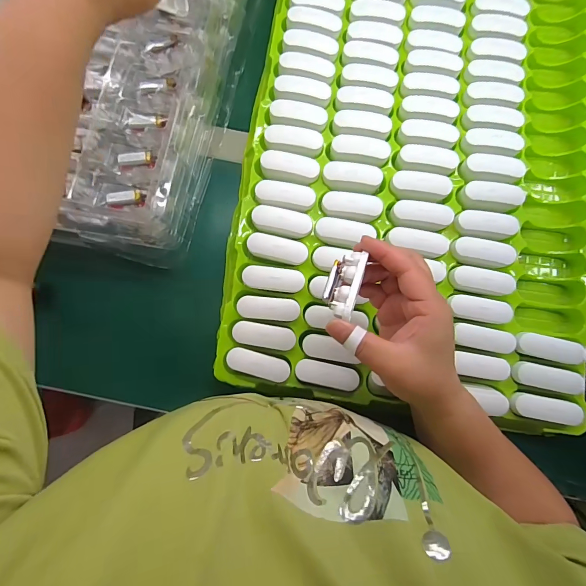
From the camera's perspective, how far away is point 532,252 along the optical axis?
0.387 m

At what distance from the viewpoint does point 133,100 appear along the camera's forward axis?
37.4 centimetres

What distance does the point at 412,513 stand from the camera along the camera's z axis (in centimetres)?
21.6

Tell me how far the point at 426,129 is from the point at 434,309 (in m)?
0.239

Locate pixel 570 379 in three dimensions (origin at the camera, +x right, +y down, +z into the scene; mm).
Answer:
(284, 89, 348)

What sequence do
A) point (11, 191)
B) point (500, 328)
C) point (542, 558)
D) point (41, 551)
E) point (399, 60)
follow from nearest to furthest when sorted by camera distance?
point (41, 551) < point (542, 558) < point (11, 191) < point (500, 328) < point (399, 60)

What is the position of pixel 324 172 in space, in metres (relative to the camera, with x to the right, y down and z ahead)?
(0.036, -0.133, 0.380)

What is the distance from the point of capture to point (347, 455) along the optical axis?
9.76 inches

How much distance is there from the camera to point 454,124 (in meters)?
0.401

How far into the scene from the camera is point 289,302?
1.195 feet

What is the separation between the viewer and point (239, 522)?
0.638 ft

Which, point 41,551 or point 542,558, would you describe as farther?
point 542,558

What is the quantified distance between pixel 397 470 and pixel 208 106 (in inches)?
15.95

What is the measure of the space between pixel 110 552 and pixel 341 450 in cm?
15.3

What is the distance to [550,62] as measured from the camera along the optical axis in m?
0.440

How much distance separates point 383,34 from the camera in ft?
1.326

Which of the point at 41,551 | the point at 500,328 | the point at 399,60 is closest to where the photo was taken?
the point at 41,551

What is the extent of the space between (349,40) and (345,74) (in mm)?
54

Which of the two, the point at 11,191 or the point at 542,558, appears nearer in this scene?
the point at 542,558

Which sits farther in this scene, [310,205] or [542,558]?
[310,205]

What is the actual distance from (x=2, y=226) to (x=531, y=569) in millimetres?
393

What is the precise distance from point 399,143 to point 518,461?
0.344m

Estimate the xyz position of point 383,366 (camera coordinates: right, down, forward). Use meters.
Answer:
(0.068, 0.056, 0.258)
